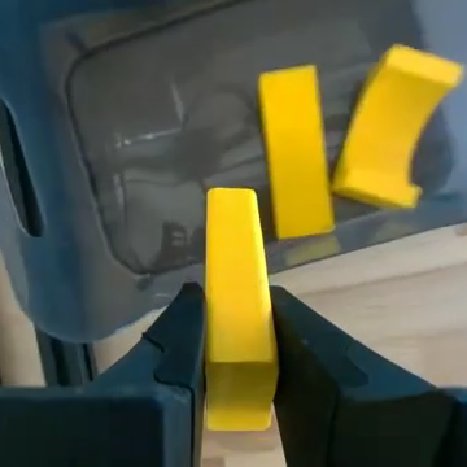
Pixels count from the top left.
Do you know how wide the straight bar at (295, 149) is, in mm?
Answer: 26 millimeters
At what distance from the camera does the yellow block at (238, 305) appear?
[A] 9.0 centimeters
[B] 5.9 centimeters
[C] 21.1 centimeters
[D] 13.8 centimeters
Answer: [A] 9.0 centimeters
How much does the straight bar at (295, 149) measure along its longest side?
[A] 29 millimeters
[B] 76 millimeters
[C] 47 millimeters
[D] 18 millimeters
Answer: [B] 76 millimeters
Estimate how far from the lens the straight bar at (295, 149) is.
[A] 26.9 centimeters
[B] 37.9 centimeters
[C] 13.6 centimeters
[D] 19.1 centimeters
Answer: [D] 19.1 centimeters
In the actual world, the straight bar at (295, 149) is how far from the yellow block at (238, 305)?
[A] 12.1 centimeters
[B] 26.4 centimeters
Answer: [A] 12.1 centimeters
